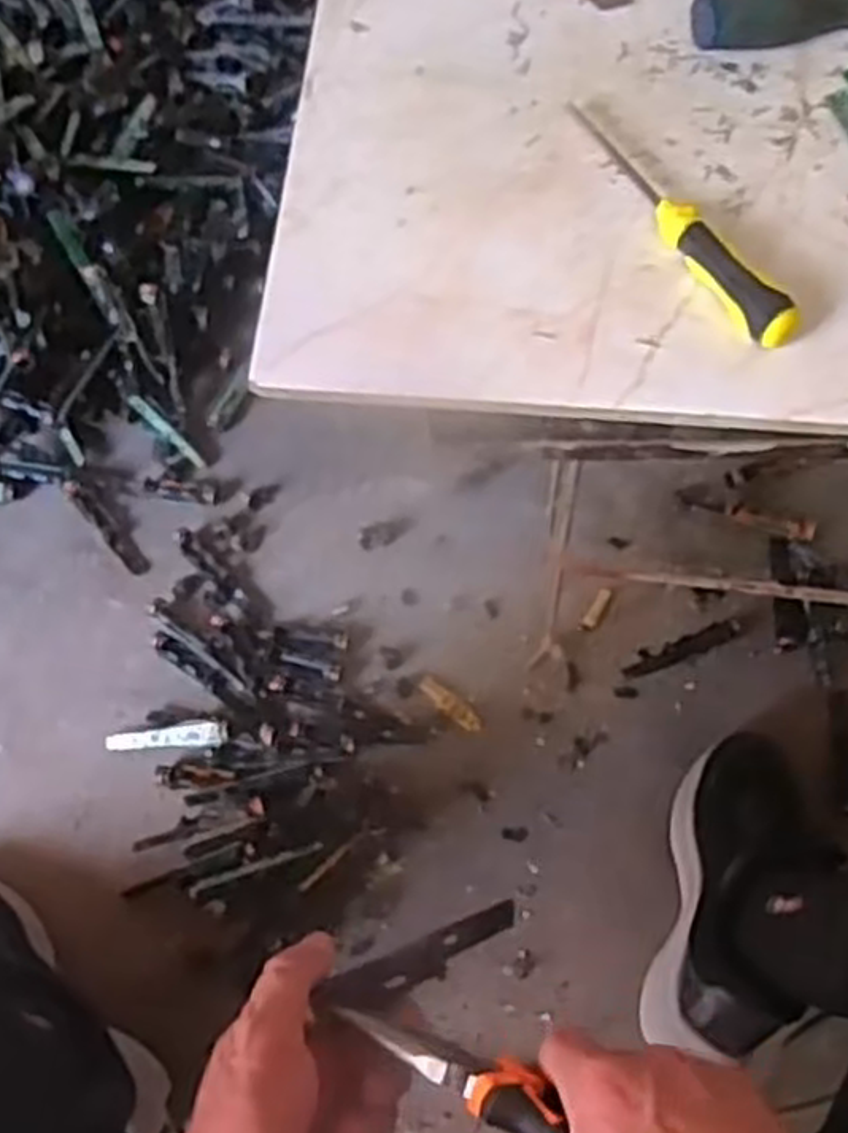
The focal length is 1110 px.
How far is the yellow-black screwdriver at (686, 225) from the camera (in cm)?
49.7
